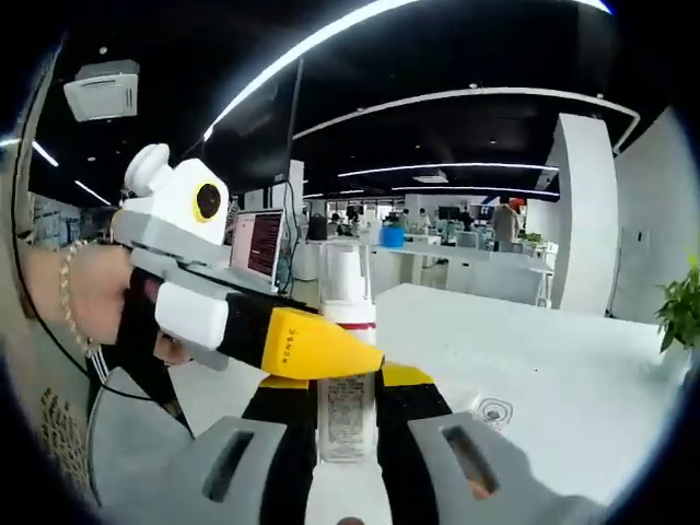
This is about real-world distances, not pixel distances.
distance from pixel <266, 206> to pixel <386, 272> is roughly 2.192 m
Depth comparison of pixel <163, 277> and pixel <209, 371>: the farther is pixel <209, 371>.
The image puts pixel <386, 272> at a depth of 2.767 m.
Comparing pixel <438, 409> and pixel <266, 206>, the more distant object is pixel <266, 206>.
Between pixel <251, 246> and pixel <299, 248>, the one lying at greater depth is pixel <299, 248>.
